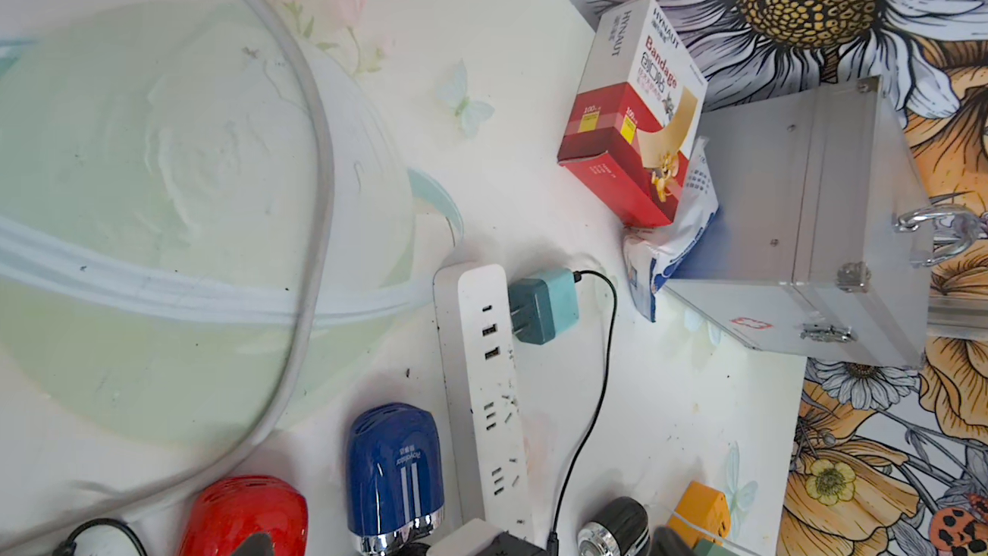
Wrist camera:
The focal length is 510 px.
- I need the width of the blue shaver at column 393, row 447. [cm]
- roughly 5 centimeters
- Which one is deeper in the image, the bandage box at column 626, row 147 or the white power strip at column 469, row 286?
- It would be the bandage box.
